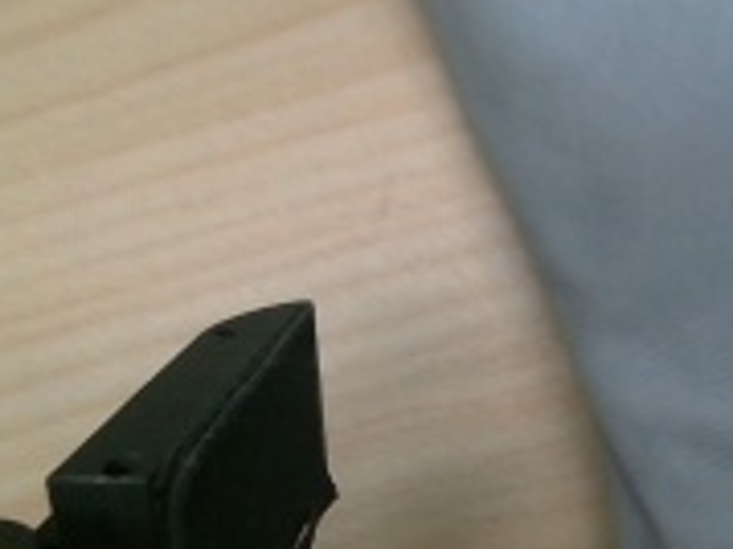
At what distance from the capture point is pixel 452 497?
0.120 m

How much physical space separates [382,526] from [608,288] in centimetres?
4.6

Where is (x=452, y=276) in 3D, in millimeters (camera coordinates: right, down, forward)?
(13, 0, 131)

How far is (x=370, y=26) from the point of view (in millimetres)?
151

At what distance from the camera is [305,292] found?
137mm

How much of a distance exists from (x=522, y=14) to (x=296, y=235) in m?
0.048

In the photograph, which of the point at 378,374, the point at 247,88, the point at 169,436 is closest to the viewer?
the point at 169,436

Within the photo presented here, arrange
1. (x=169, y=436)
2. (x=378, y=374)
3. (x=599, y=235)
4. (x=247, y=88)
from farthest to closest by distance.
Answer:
(x=247, y=88) → (x=378, y=374) → (x=599, y=235) → (x=169, y=436)

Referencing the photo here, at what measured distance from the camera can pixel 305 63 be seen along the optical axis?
0.151 m

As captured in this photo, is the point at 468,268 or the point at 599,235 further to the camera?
the point at 468,268

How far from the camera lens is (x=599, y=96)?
123 millimetres

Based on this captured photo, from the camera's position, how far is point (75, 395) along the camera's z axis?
5.54 inches

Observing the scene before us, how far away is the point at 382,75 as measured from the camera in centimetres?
14.7

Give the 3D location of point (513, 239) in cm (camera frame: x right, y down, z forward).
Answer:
(2.2, -0.5, 13.1)

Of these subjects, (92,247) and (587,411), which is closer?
(587,411)

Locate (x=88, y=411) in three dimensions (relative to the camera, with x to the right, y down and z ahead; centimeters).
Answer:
(-3.9, 2.0, 13.9)

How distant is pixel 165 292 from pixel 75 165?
0.028 metres

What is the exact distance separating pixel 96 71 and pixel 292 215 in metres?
0.045

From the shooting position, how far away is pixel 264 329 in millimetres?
91

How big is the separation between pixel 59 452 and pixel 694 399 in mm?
91

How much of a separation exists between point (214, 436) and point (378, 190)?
0.072 meters

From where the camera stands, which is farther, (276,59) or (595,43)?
(276,59)

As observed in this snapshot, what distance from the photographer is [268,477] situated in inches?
3.31
